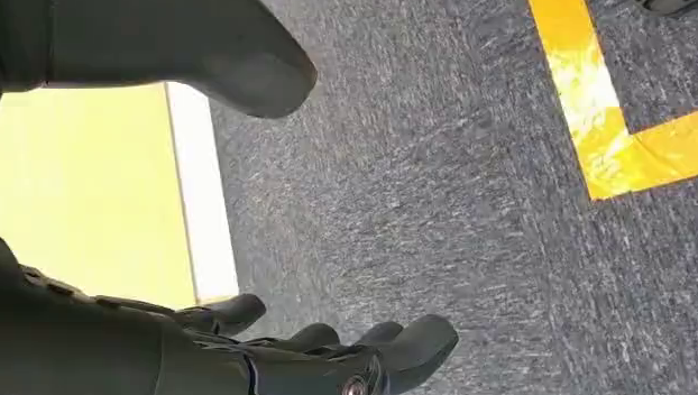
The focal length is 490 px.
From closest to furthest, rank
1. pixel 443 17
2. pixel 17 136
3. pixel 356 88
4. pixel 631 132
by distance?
pixel 631 132 → pixel 443 17 → pixel 356 88 → pixel 17 136

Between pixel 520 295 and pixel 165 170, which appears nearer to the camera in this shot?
pixel 520 295

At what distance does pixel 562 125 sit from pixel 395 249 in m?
0.360

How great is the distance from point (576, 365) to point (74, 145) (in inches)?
50.64

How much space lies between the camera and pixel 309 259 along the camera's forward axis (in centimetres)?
110.0

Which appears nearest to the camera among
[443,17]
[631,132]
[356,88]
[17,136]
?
[631,132]

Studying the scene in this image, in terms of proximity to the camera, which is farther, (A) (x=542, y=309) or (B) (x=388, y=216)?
(B) (x=388, y=216)

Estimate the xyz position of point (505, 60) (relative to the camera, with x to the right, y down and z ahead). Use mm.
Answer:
(210, -185, 681)

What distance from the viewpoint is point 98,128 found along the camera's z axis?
1.330 m

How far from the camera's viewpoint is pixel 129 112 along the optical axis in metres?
1.393

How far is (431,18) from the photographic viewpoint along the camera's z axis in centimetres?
78.3

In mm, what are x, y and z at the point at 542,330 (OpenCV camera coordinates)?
(255, 177, 657)

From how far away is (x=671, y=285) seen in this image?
537mm

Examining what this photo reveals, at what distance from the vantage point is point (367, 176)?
926mm

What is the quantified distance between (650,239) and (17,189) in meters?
1.353

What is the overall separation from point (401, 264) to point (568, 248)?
30.9 centimetres

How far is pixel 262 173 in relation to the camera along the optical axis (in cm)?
125.2

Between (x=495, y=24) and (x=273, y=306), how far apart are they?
0.858 metres

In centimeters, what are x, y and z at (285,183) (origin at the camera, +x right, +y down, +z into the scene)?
(-15.4, -3.3, 116.3)

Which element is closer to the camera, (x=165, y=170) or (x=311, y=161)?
(x=311, y=161)

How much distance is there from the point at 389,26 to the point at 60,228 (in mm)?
1004

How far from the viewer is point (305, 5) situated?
1.055m

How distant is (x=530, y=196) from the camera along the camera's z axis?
2.174 feet
